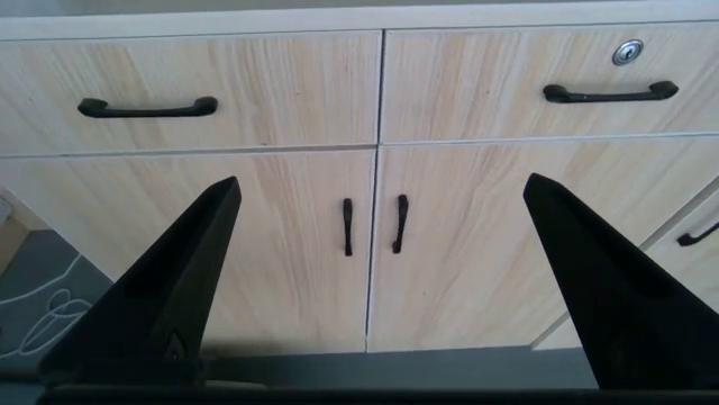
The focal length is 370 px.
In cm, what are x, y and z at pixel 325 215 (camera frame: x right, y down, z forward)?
(-5.0, 1.9, 56.4)

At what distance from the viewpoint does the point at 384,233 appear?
23.21 inches

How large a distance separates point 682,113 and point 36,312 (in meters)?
1.641

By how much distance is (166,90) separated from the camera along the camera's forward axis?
1.194ft

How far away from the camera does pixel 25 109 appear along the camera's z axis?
373 mm

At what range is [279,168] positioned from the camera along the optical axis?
476mm

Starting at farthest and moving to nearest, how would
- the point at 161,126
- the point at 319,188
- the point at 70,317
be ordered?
1. the point at 70,317
2. the point at 319,188
3. the point at 161,126

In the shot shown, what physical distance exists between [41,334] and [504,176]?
1.390 m

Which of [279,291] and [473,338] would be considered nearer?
[279,291]

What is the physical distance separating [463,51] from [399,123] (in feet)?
0.345

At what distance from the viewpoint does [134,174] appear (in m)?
0.469

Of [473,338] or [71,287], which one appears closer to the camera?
[473,338]

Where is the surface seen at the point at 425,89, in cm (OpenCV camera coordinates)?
(7.2, -12.1, 39.2)

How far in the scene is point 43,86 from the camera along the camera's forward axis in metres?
0.352

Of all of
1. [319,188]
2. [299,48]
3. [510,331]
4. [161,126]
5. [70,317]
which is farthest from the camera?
[70,317]

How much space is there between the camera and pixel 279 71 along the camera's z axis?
35.6 centimetres

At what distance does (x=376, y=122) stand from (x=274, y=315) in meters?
0.550

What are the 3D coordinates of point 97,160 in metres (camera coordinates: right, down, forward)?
(-0.316, -0.052, 0.441)

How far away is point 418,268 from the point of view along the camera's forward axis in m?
0.686

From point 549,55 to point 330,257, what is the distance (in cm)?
43.7

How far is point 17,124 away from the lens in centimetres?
38.8

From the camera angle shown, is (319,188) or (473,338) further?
(473,338)

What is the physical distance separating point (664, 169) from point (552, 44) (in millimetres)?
293
